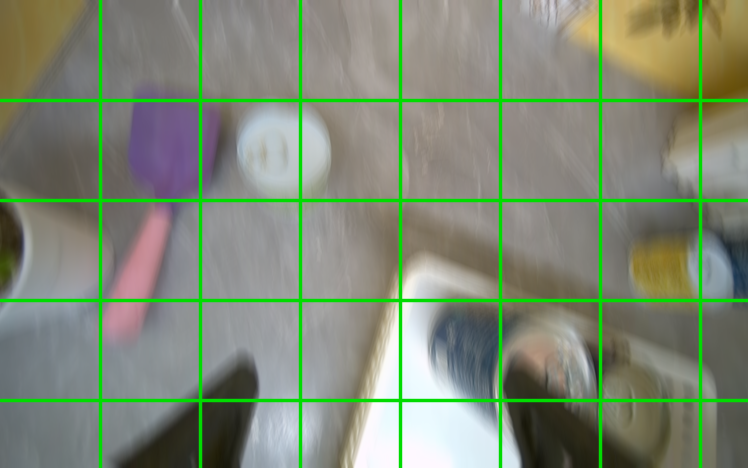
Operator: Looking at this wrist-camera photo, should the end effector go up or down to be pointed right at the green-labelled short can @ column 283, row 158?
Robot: Up
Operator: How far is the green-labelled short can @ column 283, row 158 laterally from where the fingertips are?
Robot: Left 0.078 metres
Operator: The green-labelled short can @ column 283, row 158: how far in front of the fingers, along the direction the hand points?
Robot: 0.160 metres
